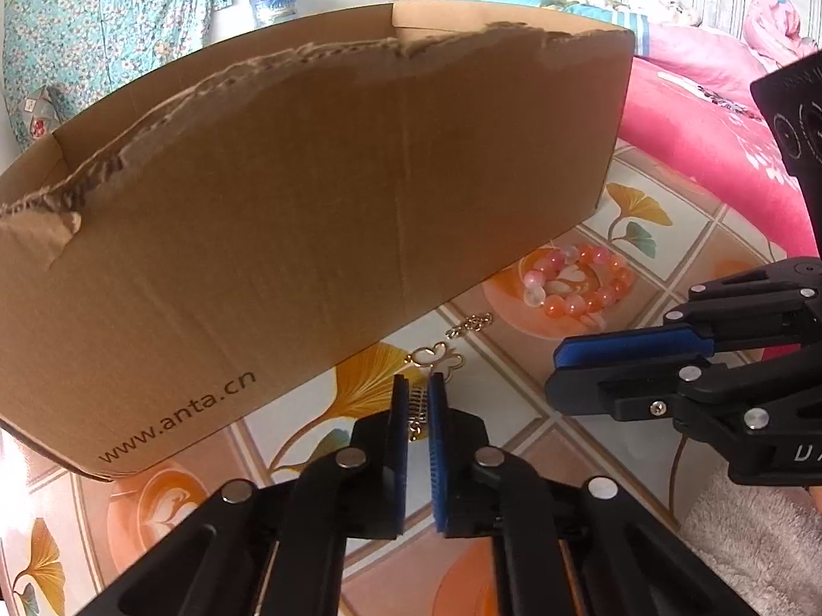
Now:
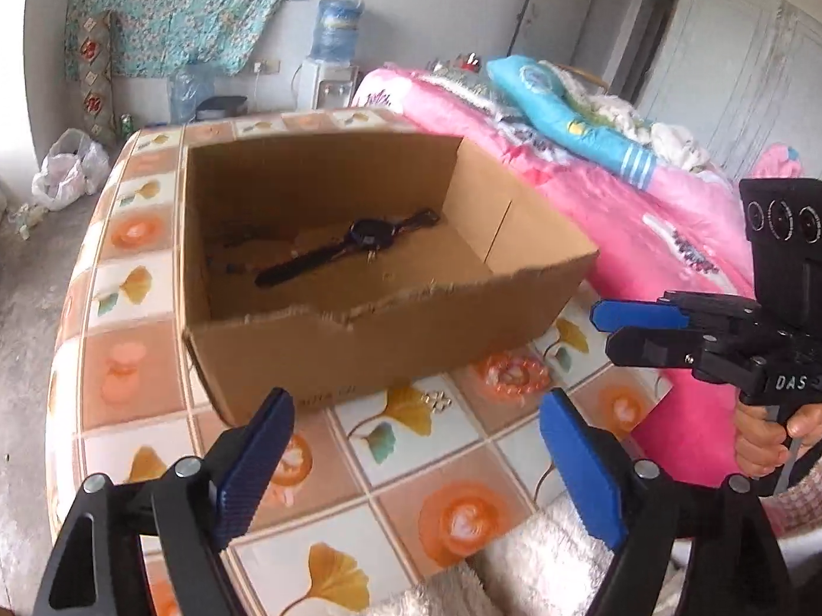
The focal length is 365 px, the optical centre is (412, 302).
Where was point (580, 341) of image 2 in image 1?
[654, 210]
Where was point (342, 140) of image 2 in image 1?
[227, 51]
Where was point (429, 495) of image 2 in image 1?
[449, 566]
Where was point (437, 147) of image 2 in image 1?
[362, 25]
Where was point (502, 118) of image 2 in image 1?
hidden
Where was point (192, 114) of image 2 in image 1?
hidden
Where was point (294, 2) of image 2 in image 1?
[224, 10]
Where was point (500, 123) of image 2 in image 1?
hidden
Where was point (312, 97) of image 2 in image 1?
hidden
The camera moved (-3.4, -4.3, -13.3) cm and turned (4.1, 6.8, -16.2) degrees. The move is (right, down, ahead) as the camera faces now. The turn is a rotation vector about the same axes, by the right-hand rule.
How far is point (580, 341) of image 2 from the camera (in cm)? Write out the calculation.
Same point in image 1: (654, 210)
Lens distortion: too large to triangulate
Estimated depth ≈ 34.7 cm
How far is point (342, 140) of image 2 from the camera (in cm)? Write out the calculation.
Same point in image 1: (227, 51)
Lens distortion: too large to triangulate
Estimated depth ≈ 32.3 cm
